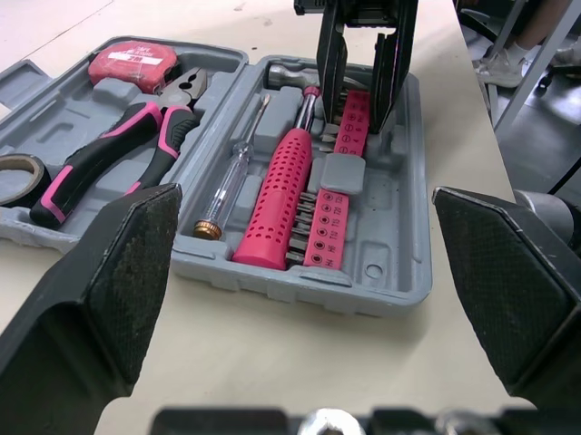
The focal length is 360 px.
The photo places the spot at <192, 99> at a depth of 23.2 centimetres.
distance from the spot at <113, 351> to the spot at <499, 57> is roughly 155.8 centimetres
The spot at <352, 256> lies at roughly 16.7 centimetres from the camera.
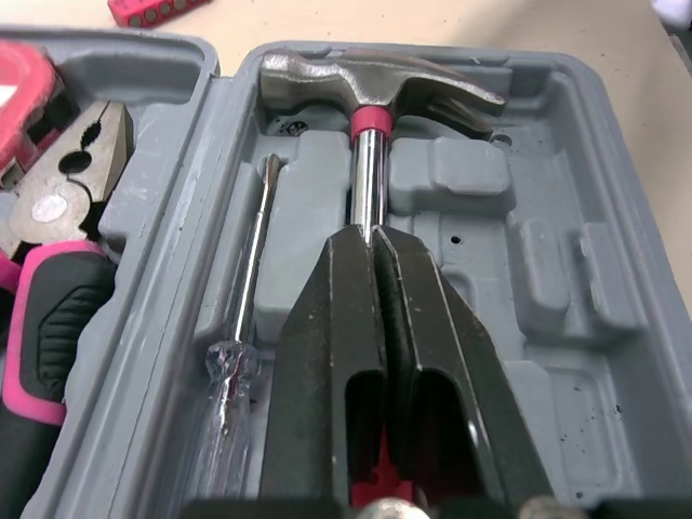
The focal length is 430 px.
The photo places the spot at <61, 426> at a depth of 8.4 centimetres.
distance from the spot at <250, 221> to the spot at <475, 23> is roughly 17.2 centimetres
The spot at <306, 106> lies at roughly 13.9 centimetres from the camera.
